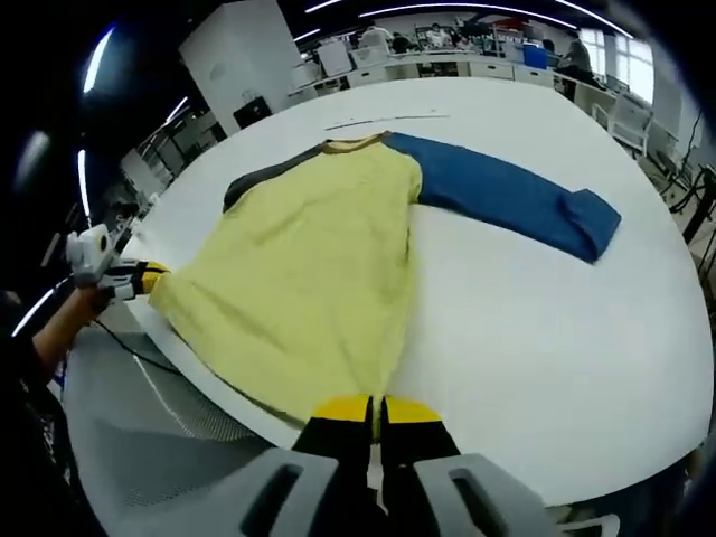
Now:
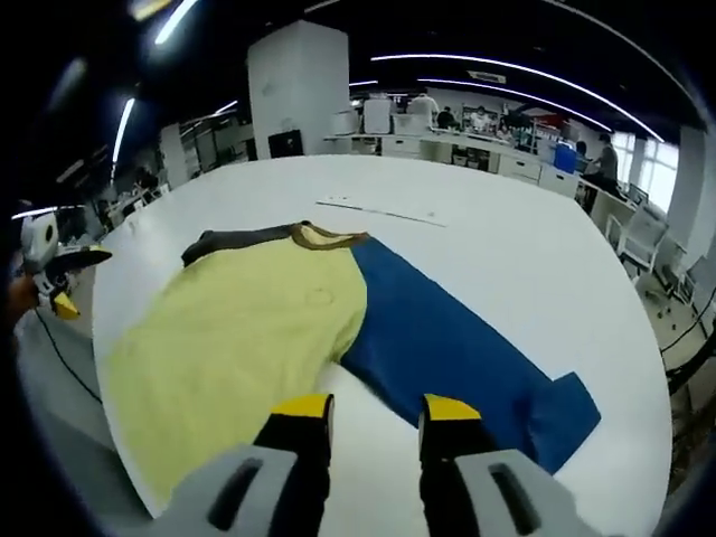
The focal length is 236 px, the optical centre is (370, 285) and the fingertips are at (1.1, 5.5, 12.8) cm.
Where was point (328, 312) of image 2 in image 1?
[388, 180]
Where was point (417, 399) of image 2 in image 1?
[493, 211]
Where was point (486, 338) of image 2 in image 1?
[516, 172]
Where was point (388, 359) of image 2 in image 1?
[456, 192]
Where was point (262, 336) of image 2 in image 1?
[337, 214]
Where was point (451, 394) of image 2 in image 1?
[511, 203]
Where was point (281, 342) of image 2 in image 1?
[359, 210]
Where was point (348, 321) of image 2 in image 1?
[410, 178]
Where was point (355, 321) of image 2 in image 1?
[415, 177]
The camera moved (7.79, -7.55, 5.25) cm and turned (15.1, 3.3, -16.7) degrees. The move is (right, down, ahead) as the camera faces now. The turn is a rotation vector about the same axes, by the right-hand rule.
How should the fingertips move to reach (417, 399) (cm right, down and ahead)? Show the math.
Match in image 1: (493, 211)
Lens distortion: too large to triangulate
Depth ≈ 17.0 cm
Right of the camera ≈ 3.8 cm
Down from the camera ≈ 9.1 cm
Offset = (right, down, depth) − fingertips = (3.8, 9.1, 17.0) − (1.1, 5.5, 12.8) = (2.7, 3.6, 4.2) cm
Between the fingers? no
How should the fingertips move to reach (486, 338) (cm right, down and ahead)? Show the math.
Match in image 1: (516, 172)
Lens distortion: too large to triangulate
Depth ≈ 21.3 cm
Right of the camera ≈ 11.6 cm
Down from the camera ≈ 5.3 cm
Offset = (right, down, depth) − fingertips = (11.6, 5.3, 21.3) − (1.1, 5.5, 12.8) = (10.5, -0.2, 8.5) cm
Between the fingers? no
